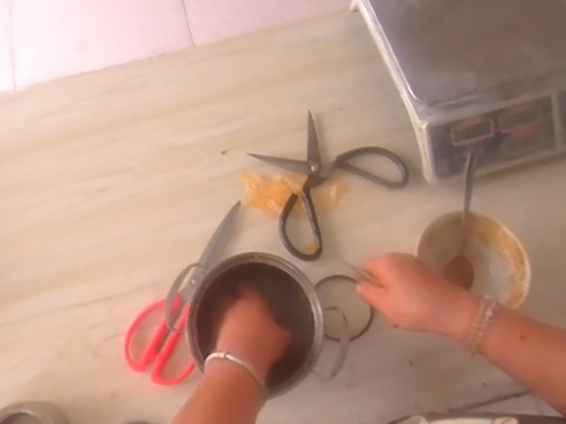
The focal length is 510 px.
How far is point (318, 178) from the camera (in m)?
0.750
